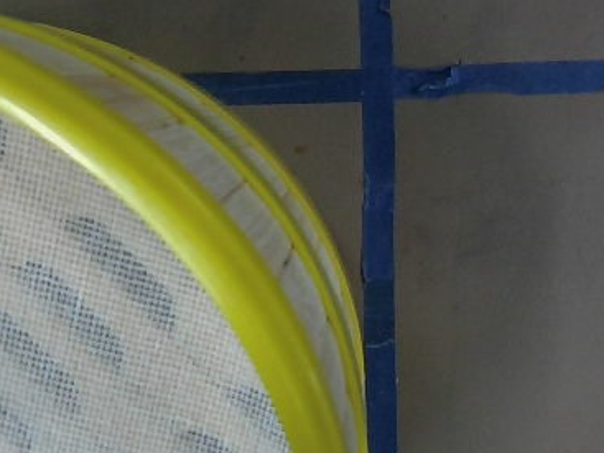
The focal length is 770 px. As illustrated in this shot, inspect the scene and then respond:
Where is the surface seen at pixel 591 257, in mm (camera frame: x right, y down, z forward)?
(93, 10, 240)

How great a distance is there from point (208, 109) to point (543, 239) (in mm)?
115

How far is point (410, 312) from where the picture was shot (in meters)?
0.247

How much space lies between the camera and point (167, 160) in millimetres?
121

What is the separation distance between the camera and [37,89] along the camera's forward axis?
0.390 ft

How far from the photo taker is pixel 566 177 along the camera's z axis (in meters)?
0.236

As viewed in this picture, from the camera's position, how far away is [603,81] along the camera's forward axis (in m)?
0.231

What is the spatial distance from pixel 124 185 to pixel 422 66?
0.455ft

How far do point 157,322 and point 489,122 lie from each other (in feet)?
0.416

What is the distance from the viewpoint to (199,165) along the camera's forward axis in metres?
0.131

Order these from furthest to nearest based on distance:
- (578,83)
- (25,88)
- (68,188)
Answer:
(578,83)
(68,188)
(25,88)

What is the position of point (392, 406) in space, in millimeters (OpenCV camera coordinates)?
(30, 60, 252)

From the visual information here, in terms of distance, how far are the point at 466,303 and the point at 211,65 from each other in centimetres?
11.0

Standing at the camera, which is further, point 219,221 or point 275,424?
point 275,424

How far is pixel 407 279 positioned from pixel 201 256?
5.35 inches

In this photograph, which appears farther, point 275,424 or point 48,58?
point 275,424

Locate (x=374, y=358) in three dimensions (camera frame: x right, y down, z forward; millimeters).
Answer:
(24, 43, 249)

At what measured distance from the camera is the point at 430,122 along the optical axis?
0.776 ft

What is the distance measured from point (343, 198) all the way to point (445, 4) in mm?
67

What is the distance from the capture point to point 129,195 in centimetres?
11.9

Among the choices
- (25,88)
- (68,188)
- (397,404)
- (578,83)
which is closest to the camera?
(25,88)

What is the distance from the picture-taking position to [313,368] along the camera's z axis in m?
0.125

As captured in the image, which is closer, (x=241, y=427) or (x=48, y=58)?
(x=48, y=58)
